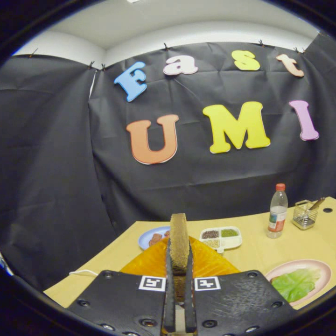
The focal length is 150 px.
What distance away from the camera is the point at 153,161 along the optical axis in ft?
2.882

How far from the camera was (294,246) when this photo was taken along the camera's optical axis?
0.294 metres

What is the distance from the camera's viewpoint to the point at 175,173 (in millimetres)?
857

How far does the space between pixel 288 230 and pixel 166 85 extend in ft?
3.614

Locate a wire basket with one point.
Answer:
[305,214]

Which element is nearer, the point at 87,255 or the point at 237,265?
the point at 237,265

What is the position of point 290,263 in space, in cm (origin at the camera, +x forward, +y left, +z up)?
(21.8, -32.8, -31.1)

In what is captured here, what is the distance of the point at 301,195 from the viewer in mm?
668

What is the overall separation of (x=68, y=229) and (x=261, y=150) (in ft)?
3.899

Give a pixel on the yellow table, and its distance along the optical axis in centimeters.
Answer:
(256,252), 35.8 centimeters

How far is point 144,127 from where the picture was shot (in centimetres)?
87.2

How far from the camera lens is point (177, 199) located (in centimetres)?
86.2

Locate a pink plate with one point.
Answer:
(321, 268)

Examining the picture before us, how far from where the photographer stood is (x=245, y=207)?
0.778 meters

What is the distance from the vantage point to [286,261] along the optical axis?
0.246 meters

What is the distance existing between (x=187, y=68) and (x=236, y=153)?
723 mm

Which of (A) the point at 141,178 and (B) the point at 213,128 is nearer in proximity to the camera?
(B) the point at 213,128

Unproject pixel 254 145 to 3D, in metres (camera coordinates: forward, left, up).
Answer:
(0.745, -0.487, 0.152)

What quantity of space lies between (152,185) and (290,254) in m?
0.798

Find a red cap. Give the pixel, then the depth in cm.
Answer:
(281, 187), 39.5 cm

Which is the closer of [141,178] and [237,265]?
[237,265]
